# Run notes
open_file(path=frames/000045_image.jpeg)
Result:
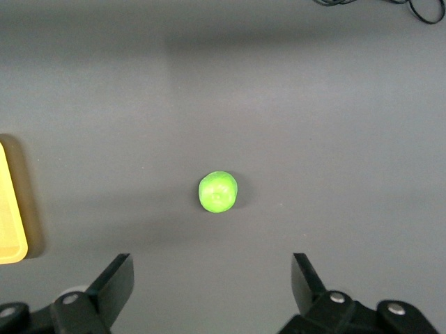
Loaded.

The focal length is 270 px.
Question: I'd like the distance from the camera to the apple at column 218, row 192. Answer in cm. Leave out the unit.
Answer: 48

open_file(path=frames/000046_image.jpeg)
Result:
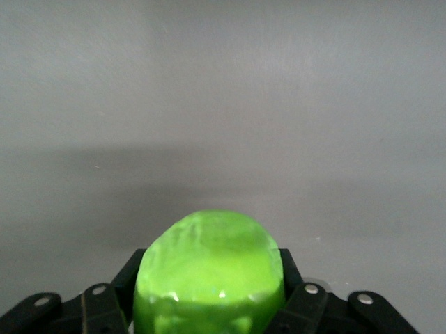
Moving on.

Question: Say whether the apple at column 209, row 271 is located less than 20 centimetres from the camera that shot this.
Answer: yes

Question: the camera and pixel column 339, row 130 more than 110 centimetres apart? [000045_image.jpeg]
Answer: no

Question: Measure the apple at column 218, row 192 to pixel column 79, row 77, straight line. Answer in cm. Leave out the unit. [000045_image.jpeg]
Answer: 34

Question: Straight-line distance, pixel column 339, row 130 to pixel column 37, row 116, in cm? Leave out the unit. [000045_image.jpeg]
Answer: 59

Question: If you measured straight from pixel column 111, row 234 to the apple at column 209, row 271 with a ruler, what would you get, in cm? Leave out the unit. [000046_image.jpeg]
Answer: 27

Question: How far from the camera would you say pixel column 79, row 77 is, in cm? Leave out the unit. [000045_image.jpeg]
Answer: 50

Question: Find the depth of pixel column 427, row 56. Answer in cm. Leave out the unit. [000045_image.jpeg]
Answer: 51

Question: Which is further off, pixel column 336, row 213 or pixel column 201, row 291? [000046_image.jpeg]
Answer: pixel column 336, row 213

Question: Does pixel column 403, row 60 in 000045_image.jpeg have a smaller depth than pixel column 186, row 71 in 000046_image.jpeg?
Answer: no

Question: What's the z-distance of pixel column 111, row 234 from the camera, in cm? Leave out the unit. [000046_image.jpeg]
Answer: 34

